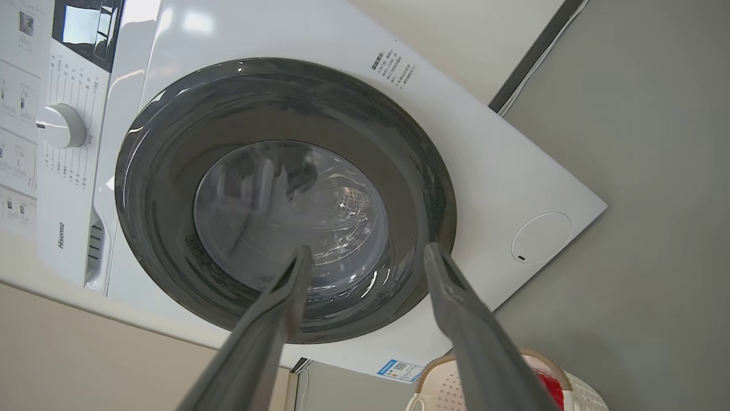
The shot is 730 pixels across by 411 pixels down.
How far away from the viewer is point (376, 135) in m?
0.319

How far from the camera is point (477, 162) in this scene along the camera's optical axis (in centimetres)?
37.2

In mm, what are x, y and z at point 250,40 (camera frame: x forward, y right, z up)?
(282, -119, 170)

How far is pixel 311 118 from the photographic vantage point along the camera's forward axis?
12.01 inches

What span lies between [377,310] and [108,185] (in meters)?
0.449

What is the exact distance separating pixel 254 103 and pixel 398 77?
0.527 feet

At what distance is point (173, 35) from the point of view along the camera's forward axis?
27.6cm

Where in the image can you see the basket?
[436, 377]

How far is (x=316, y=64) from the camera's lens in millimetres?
269

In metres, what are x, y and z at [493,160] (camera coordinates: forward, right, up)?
(0.372, 0.174, 0.060)

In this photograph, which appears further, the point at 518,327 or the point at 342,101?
the point at 518,327

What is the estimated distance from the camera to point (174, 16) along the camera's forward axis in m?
0.267

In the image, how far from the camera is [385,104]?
295mm

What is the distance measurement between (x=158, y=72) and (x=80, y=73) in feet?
0.285

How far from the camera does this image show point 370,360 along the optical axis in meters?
0.642

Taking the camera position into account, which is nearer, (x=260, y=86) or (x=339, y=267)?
(x=260, y=86)

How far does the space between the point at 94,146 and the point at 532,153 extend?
0.558 meters
